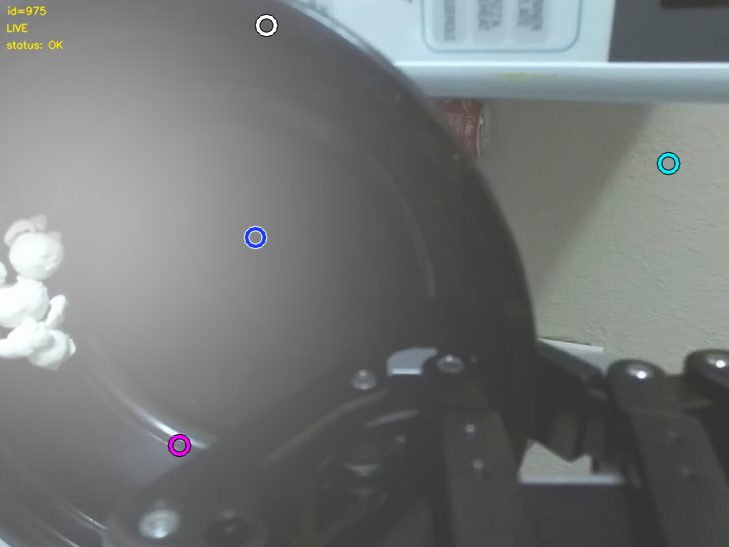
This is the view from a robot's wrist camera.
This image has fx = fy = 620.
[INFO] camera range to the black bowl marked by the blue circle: 7 in
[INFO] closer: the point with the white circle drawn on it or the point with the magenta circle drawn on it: The point with the white circle drawn on it
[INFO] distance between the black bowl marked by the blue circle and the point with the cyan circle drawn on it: 22 in
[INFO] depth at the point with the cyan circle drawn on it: 24 in
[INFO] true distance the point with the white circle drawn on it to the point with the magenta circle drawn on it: 6 in
